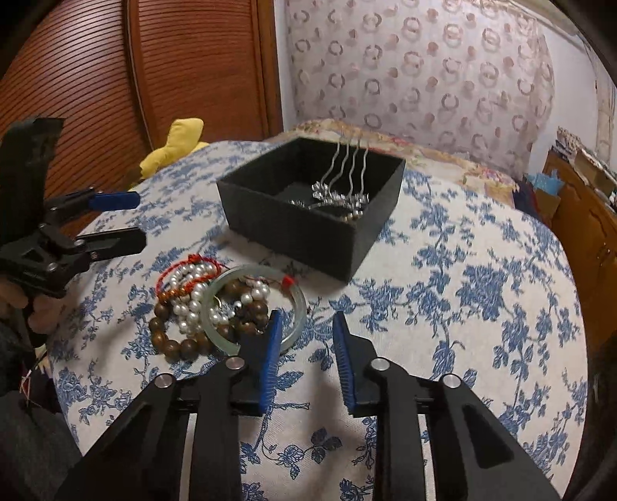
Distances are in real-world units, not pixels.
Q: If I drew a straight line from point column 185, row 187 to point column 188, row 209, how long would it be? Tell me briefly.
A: That's roughly 74 millimetres.
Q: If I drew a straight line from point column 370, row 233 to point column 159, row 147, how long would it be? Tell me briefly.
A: That's roughly 934 millimetres.
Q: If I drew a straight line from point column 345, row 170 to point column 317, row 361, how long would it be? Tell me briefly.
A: That's roughly 193 millimetres.
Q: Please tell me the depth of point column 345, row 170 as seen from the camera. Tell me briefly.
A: I'd estimate 242 millimetres.
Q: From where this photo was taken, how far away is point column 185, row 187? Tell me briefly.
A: Looks like 312 millimetres.
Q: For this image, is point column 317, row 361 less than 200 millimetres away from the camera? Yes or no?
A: yes
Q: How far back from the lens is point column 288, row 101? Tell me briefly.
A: Approximately 1917 millimetres.
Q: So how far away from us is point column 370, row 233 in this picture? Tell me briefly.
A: Roughly 176 millimetres.
